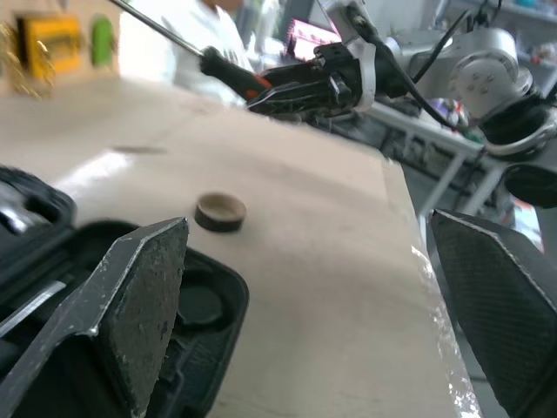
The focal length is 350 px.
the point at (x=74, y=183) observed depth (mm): 328
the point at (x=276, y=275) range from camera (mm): 308
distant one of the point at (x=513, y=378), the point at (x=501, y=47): point at (x=501, y=47)
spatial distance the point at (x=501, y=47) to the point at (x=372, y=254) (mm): 227
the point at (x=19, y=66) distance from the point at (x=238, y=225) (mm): 341
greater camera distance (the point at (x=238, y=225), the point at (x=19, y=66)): point at (x=19, y=66)
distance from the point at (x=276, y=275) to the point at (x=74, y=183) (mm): 213
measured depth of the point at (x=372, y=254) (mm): 381
